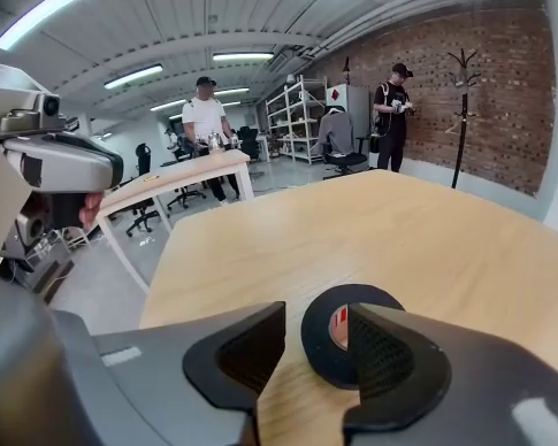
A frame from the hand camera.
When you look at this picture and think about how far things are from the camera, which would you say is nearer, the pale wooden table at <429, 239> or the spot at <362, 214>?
The pale wooden table at <429, 239> is the nearer one.

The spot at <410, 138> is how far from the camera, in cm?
I'd say 193.9 cm.

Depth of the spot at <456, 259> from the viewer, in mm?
About 135 mm from the camera.

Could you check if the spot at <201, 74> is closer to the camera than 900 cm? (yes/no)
Yes

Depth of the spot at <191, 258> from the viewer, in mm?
254 mm or so.

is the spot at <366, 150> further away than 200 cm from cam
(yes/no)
Yes

